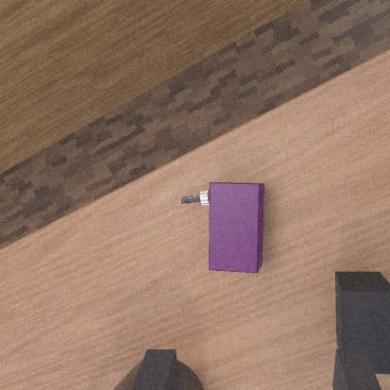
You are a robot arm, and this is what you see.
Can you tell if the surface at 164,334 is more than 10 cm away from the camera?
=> yes
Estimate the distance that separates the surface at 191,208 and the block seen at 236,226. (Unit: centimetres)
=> ~5.4 cm
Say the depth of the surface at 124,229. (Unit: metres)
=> ~0.312 m
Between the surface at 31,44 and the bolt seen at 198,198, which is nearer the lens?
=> the bolt seen at 198,198
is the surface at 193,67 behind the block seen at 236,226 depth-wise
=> yes
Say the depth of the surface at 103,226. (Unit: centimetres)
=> ~31.8 cm
